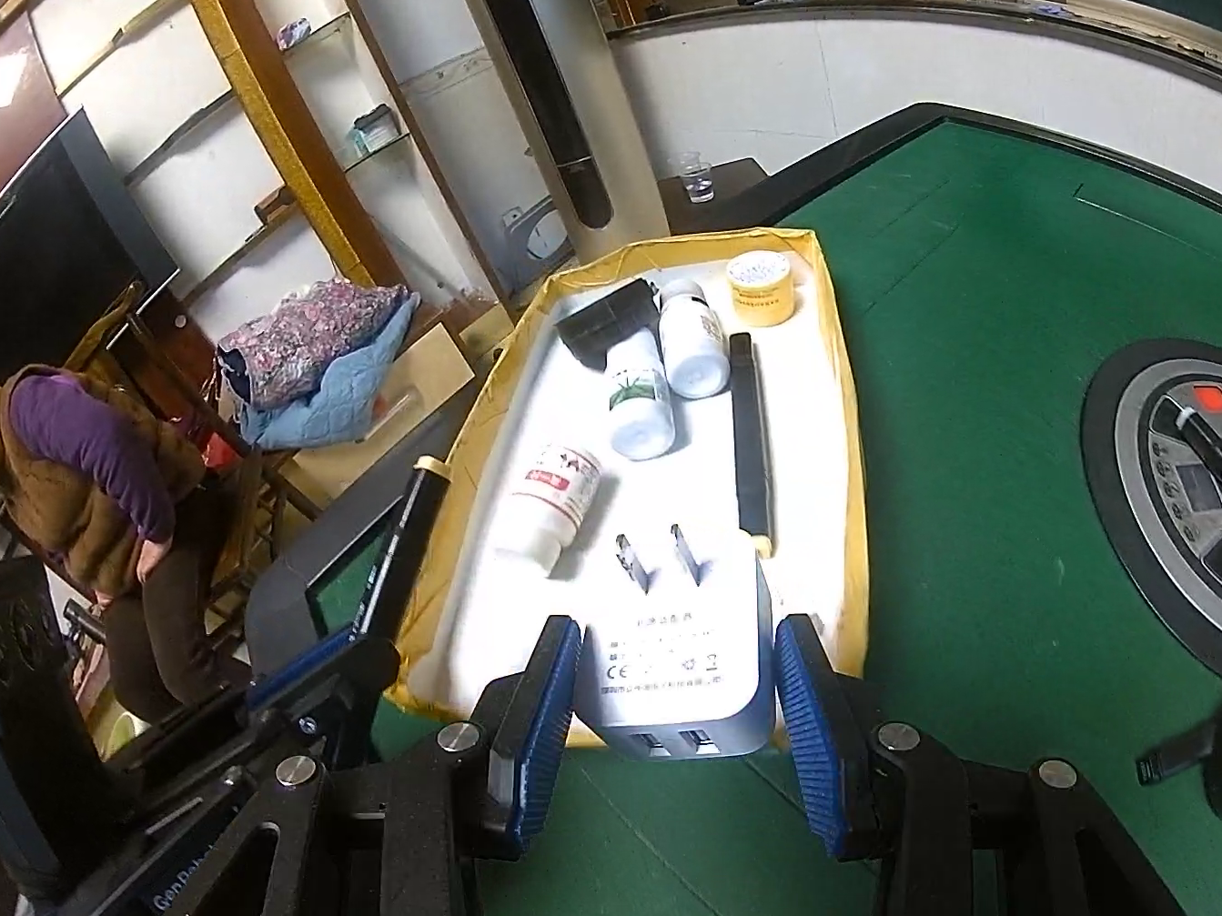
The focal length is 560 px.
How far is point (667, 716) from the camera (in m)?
0.10
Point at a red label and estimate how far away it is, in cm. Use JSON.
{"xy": [551, 503], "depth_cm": 23.2}
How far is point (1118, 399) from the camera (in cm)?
21.8
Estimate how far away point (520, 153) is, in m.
1.63
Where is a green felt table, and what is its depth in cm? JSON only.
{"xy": [986, 437], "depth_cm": 23.1}
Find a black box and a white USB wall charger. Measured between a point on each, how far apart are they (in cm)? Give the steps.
Black box: pixel (608, 323), depth ~ 28.7 cm
White USB wall charger: pixel (679, 668), depth ~ 10.2 cm
Difference in the image plane ~ 12.8 cm
Depth difference = 28.7 - 10.2 = 18.5 cm
Distance = sqrt(difference in the image plane**2 + depth difference**2) = sqrt(12.8**2 + 18.5**2) = 22.5 cm
